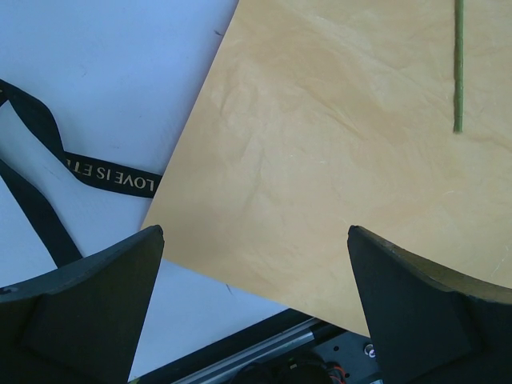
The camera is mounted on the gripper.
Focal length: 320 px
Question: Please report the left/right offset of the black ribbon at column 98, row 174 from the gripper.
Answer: It's 13.4 centimetres to the left.

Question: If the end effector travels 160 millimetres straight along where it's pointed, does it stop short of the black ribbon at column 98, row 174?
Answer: no

